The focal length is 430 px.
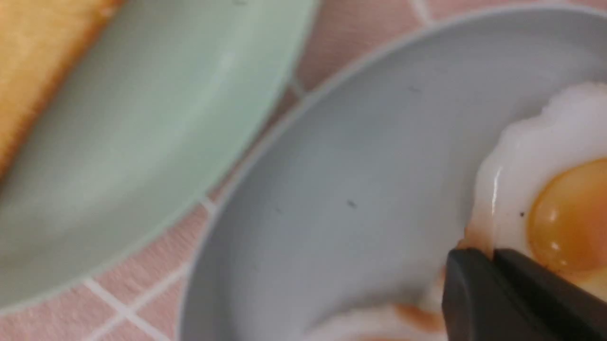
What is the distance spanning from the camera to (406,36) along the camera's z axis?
124 millimetres

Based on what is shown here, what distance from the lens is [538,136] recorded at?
4.25 inches

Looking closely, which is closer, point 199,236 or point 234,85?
point 234,85

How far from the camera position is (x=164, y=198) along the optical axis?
108 millimetres

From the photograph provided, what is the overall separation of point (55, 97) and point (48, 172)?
19 millimetres

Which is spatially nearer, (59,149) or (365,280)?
(59,149)

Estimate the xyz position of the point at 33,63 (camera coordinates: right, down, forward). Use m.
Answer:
(-0.057, -0.024, 0.088)

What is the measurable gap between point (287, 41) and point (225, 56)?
0.018 meters

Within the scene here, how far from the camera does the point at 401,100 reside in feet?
0.447

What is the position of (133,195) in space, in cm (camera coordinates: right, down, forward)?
(-4.6, 0.5, 11.0)

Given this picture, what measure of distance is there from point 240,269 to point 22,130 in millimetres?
72

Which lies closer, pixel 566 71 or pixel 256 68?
pixel 256 68

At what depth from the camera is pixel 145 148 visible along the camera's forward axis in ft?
0.371

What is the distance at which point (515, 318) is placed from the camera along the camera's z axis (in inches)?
2.85

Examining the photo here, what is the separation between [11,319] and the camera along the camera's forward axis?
125 mm

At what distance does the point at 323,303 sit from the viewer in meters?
0.151

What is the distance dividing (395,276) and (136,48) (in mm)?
110
